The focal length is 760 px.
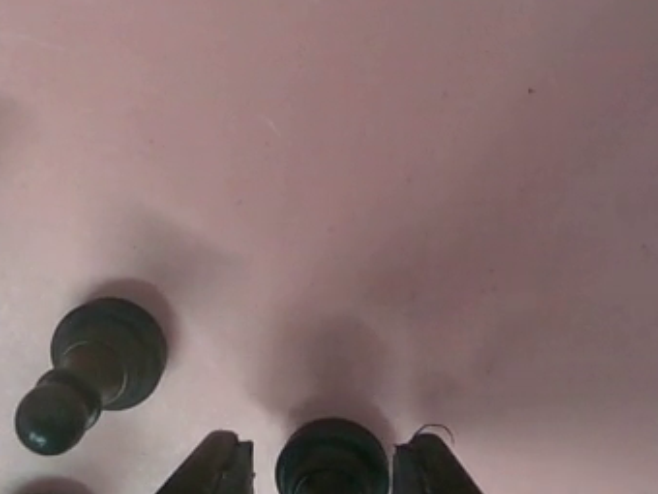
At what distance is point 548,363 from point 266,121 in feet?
0.16

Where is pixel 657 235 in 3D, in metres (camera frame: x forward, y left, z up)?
(0.094, -0.041, 0.001)

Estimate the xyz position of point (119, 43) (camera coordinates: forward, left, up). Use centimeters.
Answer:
(9.4, 2.7, 2.6)

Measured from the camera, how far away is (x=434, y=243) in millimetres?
98

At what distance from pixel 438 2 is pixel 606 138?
26mm

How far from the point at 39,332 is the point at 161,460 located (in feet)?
0.08

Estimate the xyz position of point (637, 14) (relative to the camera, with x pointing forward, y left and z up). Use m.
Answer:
(0.087, -0.036, 0.027)

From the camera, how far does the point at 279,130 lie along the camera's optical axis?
3.76 inches

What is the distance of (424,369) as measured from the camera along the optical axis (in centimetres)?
10.3

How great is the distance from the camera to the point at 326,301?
0.10 m

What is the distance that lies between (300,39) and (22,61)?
37mm

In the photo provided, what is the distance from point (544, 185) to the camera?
9.4 cm

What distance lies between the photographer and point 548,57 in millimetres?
89

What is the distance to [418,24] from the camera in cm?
9.0

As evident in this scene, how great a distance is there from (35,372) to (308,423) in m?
0.04

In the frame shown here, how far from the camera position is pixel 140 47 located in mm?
94

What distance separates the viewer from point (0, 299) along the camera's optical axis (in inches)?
4.21

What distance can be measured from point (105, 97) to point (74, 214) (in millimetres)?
17
